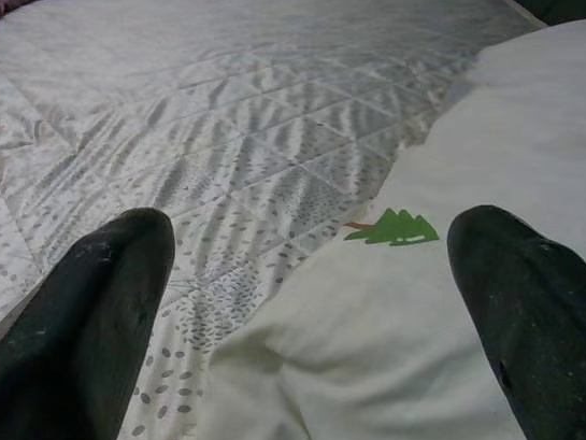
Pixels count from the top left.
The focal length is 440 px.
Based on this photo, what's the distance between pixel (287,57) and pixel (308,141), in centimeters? 30.5 centimeters.
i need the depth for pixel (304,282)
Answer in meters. 0.241 meters.
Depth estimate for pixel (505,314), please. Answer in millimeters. 80 millimeters.
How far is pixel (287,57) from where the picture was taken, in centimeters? 79.0 centimeters.
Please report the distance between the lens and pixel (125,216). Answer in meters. 0.089 meters.
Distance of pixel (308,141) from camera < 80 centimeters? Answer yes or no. Yes.
